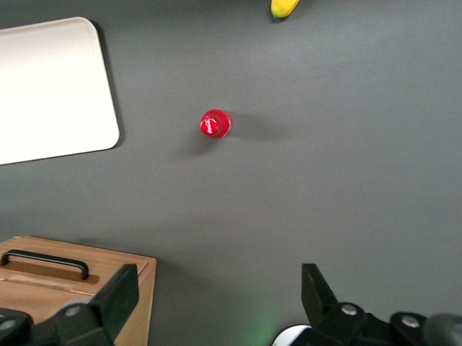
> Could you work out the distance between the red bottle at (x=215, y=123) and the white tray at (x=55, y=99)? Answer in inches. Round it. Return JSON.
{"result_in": 15}
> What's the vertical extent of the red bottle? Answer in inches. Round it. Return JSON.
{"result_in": 7}
